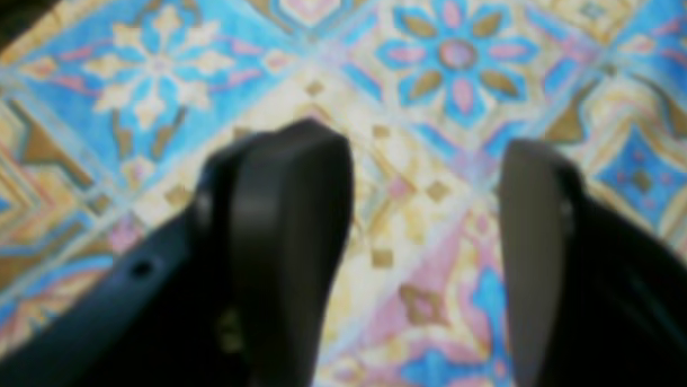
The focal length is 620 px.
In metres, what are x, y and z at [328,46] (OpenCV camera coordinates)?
(-0.005, -0.059, 0.253)

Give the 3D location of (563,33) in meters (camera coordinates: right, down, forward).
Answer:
(0.092, -0.066, 0.251)

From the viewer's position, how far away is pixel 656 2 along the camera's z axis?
257 millimetres

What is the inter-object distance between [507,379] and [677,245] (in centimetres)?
7.7

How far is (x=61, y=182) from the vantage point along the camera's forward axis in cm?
22.6

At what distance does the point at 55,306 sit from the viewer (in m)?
0.20

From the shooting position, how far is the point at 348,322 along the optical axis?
0.19 metres

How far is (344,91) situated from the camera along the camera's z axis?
24.1 centimetres

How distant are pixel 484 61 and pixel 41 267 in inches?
6.94

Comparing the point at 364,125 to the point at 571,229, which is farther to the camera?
the point at 364,125

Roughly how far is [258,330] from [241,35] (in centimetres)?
19.4

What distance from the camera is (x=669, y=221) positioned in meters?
0.20

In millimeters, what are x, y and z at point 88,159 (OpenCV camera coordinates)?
(-90, -12, 230)

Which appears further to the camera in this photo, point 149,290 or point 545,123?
point 545,123

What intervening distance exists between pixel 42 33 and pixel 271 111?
0.342 feet

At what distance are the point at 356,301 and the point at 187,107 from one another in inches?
4.01

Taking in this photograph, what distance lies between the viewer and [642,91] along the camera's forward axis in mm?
233

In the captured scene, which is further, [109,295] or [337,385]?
[337,385]

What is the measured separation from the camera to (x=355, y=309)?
0.635ft

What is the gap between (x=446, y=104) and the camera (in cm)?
23.5

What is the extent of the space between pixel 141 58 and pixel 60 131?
0.139 feet
